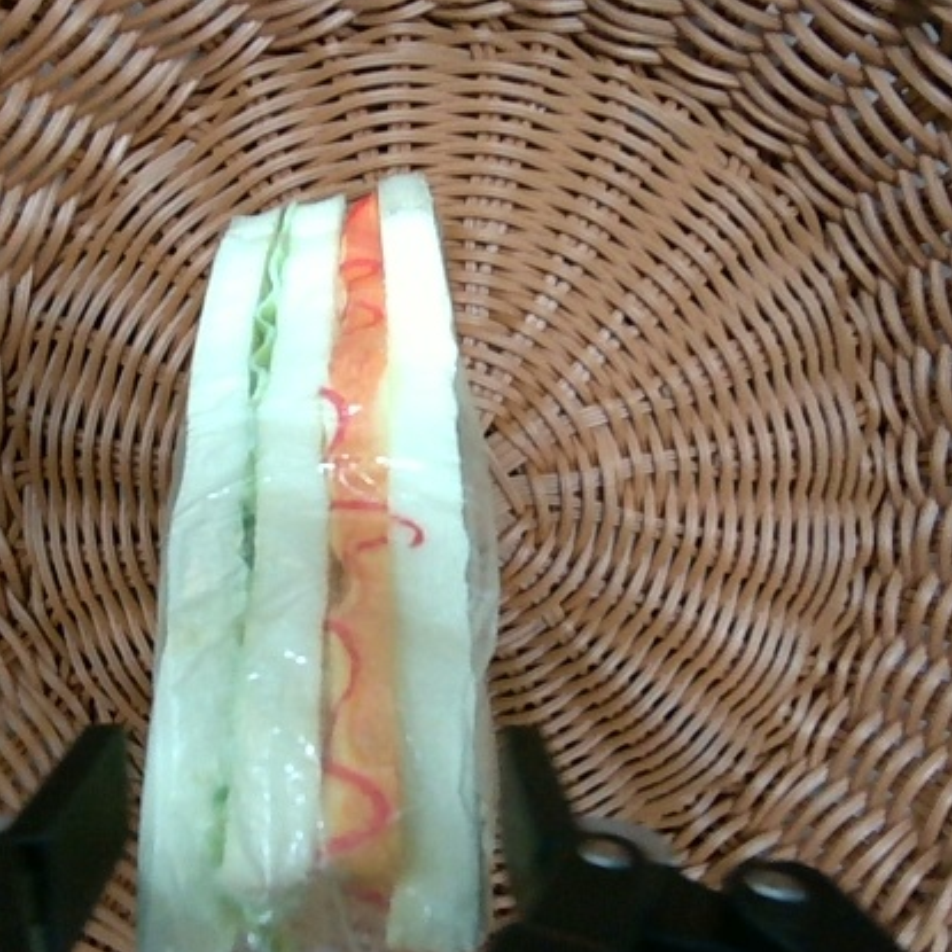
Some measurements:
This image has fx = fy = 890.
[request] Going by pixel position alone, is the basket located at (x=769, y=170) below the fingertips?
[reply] no
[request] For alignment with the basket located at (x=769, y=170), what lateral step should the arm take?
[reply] 0.102 metres right
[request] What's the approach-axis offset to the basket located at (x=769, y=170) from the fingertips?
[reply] 0.062 metres
